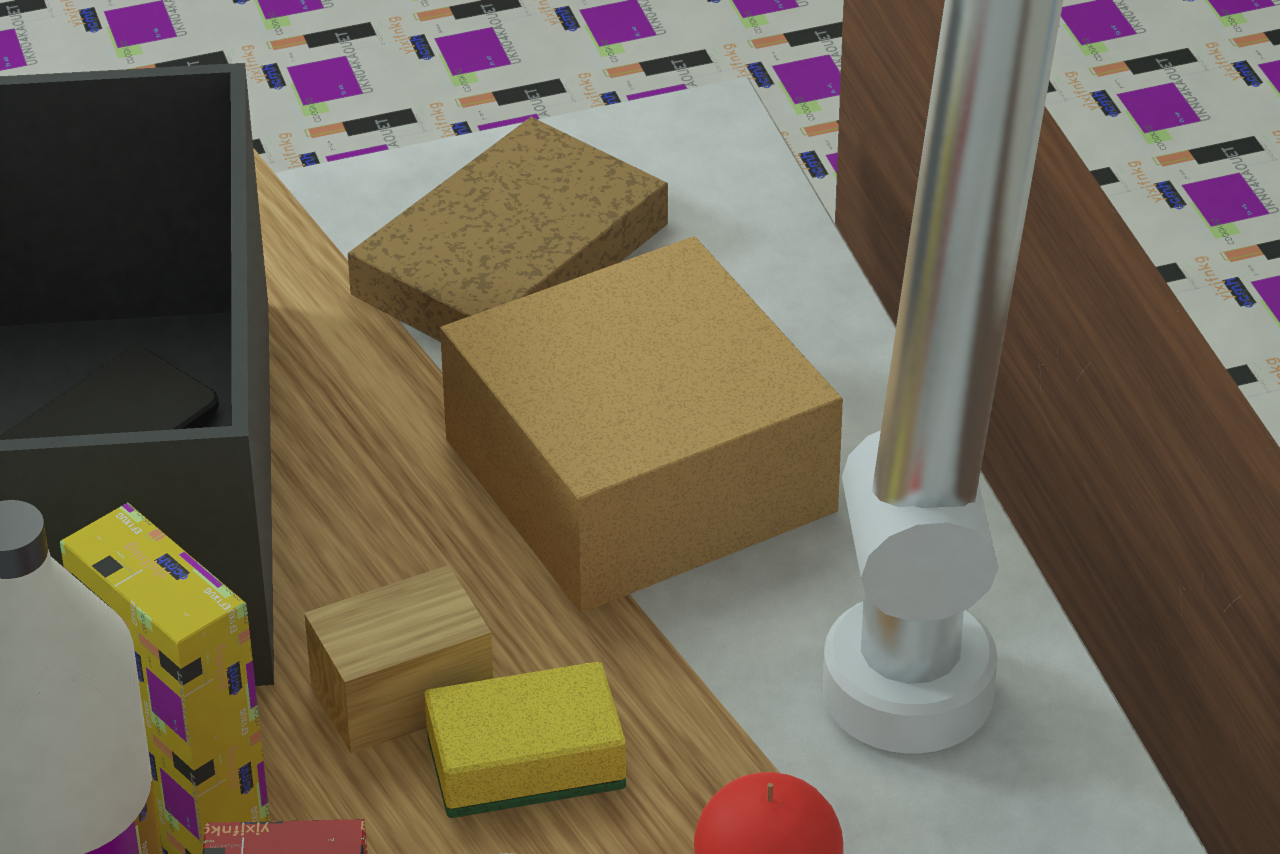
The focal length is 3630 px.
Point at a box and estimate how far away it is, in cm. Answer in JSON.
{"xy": [641, 421], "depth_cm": 186.7}
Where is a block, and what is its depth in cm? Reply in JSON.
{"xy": [394, 654], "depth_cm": 178.6}
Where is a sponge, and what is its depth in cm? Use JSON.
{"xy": [525, 739], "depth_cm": 176.6}
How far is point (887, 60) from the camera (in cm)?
216.9
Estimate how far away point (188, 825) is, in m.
1.715
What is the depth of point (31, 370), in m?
2.019
